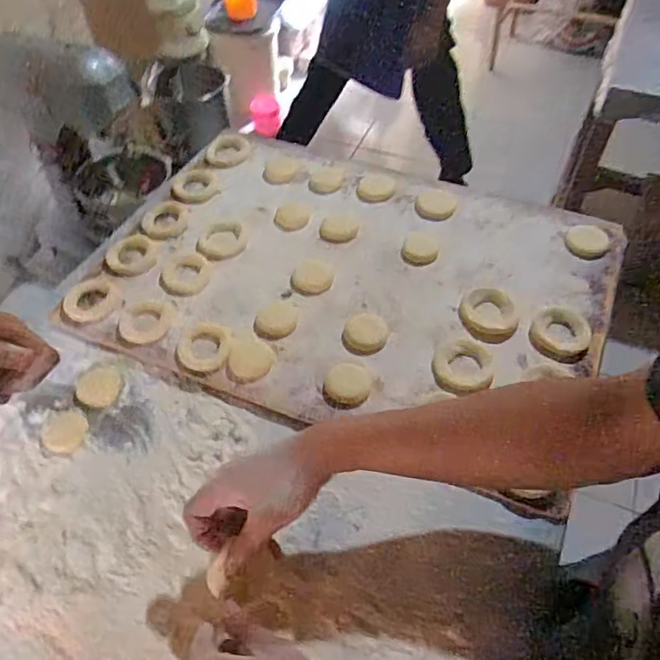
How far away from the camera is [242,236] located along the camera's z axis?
2.546 ft

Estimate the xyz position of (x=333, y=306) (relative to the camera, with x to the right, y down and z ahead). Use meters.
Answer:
(0.005, -0.028, 0.704)

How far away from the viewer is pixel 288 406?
0.619 meters

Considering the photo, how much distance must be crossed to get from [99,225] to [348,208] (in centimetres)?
118.0

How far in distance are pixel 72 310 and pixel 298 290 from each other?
10.58 inches

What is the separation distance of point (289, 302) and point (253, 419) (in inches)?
6.16

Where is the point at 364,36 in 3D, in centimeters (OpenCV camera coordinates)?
(11.2, -95.2, 189.9)

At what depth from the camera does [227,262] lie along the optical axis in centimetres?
74.9

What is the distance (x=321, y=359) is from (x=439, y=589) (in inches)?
10.16

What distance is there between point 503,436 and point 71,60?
1.606 m

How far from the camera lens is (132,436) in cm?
61.1

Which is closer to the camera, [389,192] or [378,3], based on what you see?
[389,192]

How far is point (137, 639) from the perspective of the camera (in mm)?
480

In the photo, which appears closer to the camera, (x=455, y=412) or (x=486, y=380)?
(x=455, y=412)

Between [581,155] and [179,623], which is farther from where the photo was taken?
[581,155]

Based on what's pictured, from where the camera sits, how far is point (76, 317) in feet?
2.252

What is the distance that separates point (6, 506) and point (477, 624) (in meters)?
0.443

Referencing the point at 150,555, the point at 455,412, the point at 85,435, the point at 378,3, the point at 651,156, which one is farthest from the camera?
the point at 378,3

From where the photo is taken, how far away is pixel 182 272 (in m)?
0.734

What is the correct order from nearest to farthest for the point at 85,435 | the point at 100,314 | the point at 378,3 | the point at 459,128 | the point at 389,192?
the point at 85,435
the point at 100,314
the point at 389,192
the point at 378,3
the point at 459,128

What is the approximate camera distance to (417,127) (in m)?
2.290

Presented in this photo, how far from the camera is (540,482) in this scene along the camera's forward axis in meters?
0.464

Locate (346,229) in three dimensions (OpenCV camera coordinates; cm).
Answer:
(2.2, -13.5, 78.5)
